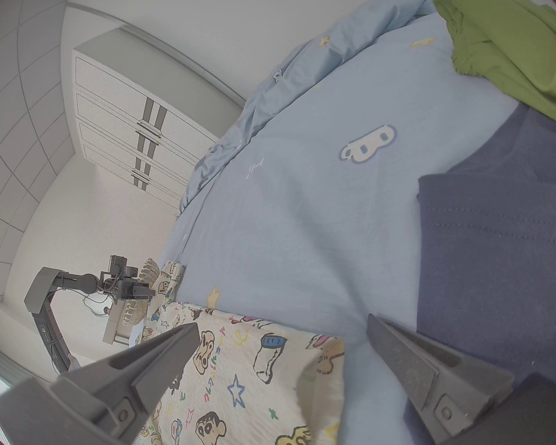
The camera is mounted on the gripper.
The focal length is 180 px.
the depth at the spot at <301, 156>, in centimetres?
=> 21.7 centimetres
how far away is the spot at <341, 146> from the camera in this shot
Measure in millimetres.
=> 165 millimetres
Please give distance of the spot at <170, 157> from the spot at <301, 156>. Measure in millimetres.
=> 1699 millimetres
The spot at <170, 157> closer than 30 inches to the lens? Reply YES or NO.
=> NO
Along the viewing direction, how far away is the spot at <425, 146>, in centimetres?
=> 9.6 centimetres
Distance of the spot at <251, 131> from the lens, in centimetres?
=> 50.9 centimetres
